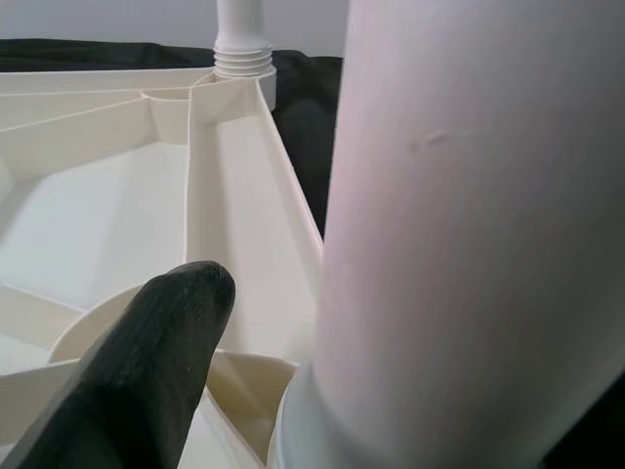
How far away does the spot at (446, 156) sit from the point where this was shot (centimeters)? Return JSON.
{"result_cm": 5}
Depth-wise, which is further back, the spot at (393, 249) or the spot at (216, 292)? Return JSON.
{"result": "spot at (216, 292)"}
The spot at (181, 118) — depth (centimeters)? Return JSON.
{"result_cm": 31}
Compute the depth of the spot at (583, 106) in camera coordinates. (Unit: centimeters) Return JSON.
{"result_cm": 4}
Need depth of the spot at (464, 222) from the camera. (Unit: centimeters) Return JSON.
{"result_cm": 5}
So how far is the spot at (393, 249) from the spot at (464, 222) (centimeters)? Return JSON.
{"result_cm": 1}
Range to the spot at (372, 240) (centimeters)? Return JSON.
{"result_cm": 6}
